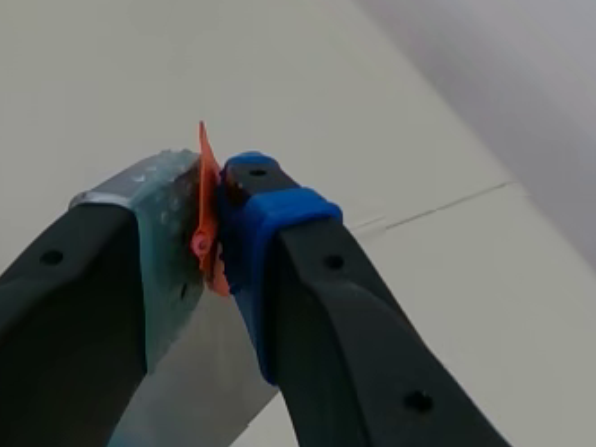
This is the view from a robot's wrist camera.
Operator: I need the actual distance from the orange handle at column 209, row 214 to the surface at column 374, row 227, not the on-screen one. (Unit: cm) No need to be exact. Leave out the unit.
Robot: 30
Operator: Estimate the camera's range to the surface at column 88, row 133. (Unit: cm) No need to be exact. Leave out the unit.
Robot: 37
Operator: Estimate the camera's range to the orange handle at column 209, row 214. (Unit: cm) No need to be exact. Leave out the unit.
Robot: 13
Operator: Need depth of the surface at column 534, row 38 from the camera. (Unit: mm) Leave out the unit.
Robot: 618
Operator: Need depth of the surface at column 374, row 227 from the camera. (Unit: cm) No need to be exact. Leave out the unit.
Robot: 42
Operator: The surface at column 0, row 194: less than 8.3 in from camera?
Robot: no
